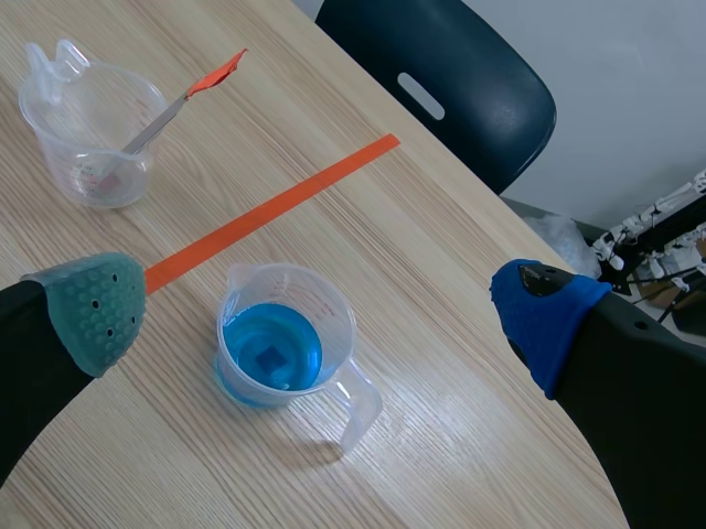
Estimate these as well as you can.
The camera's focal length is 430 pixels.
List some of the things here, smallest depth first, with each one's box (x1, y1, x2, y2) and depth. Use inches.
orange tape strip: [186, 48, 247, 98]; 10.0 in
clear plastic measuring cup: [215, 263, 383, 452]; 12.5 in
clear plastic measuring cup: [19, 40, 167, 207]; 13.6 in
orange tape strip: [145, 134, 399, 295]; 14.0 in
dark blue chair: [315, 0, 556, 194]; 25.7 in
clear plastic bag: [524, 215, 601, 279]; 65.7 in

